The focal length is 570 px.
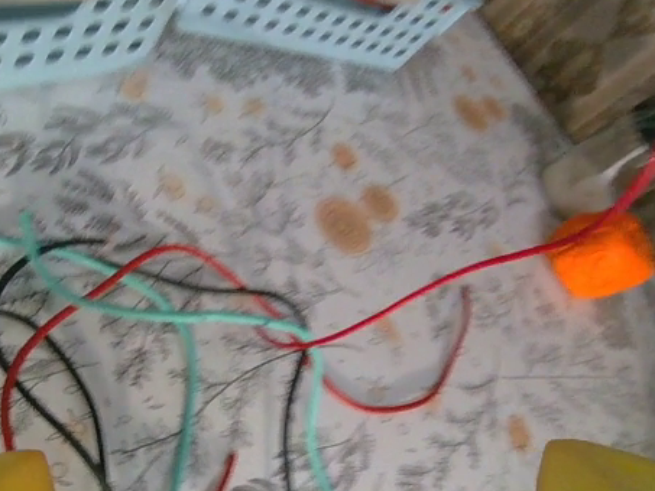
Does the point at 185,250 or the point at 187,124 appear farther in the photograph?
the point at 187,124

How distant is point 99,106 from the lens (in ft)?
0.92

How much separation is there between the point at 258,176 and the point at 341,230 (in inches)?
2.34

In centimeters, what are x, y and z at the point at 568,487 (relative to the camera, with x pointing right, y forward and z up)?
(3.6, 8.6, -3.7)

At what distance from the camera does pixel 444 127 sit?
462 millimetres

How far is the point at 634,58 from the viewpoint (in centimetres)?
58.7

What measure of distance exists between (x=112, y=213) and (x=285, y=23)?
17.7 centimetres

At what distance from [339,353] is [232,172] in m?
0.12

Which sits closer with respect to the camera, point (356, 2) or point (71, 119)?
point (71, 119)

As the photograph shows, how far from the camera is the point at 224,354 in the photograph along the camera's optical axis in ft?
0.84

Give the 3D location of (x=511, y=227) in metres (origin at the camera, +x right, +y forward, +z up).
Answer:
(0.141, 0.448, 0.014)

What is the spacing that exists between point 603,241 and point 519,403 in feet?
0.47

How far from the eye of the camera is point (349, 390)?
0.28 meters

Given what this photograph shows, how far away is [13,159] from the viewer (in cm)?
24.1

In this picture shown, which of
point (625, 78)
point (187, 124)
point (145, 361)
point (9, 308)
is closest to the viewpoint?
point (9, 308)

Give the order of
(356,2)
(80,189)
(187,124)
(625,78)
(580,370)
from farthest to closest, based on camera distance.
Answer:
(625,78), (580,370), (356,2), (187,124), (80,189)

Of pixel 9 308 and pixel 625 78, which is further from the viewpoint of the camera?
pixel 625 78

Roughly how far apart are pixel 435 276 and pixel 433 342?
5.0 centimetres

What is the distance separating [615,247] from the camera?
1.371ft

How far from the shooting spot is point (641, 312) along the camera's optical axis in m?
0.50

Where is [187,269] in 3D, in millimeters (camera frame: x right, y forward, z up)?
(-67, 266, -11)

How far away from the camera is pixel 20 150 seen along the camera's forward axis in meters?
0.25
